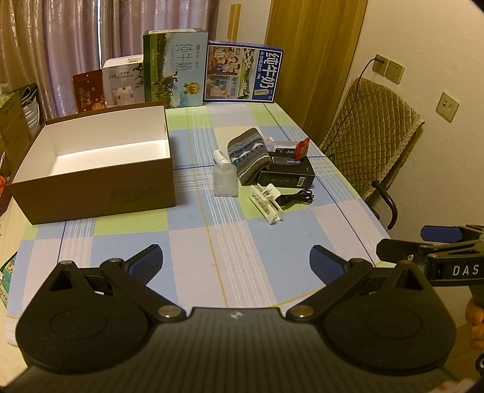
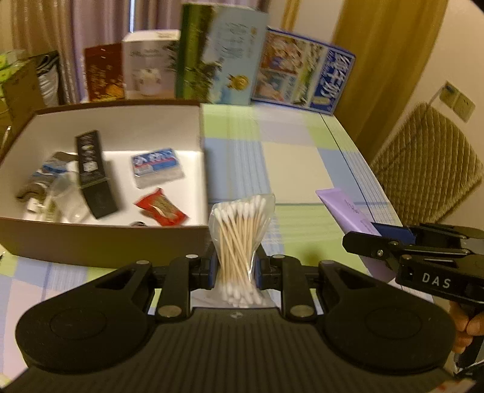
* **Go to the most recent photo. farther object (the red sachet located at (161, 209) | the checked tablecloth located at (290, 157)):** the checked tablecloth
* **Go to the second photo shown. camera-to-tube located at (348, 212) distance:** 187 millimetres
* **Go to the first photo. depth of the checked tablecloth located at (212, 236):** 391 millimetres
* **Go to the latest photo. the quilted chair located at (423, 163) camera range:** 656 millimetres
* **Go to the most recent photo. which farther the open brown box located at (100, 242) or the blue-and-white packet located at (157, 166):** the blue-and-white packet
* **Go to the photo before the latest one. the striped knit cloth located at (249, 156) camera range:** 504 millimetres
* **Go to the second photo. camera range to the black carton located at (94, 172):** 266 millimetres
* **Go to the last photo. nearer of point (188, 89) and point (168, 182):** point (168, 182)
